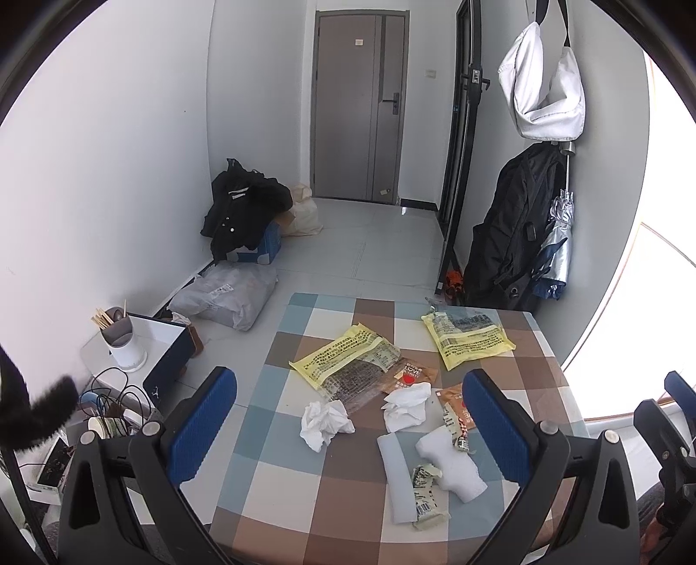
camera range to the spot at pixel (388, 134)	209.1 centimetres.
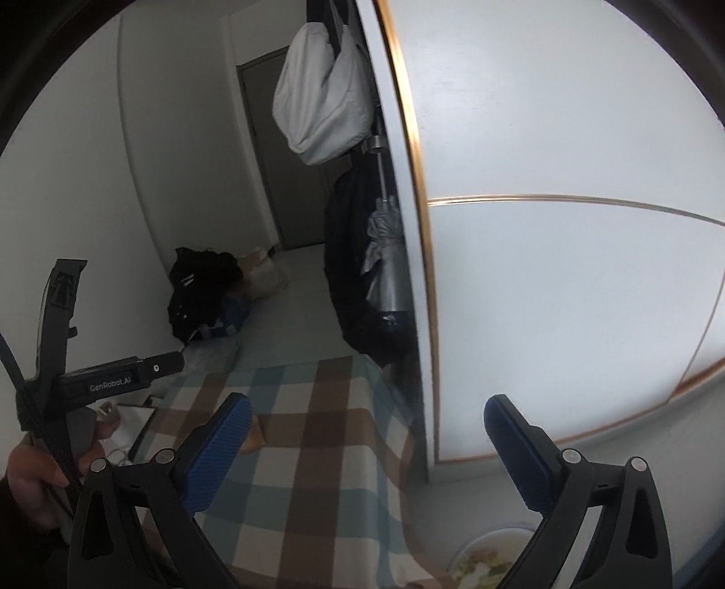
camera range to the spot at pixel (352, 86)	32.8 centimetres.
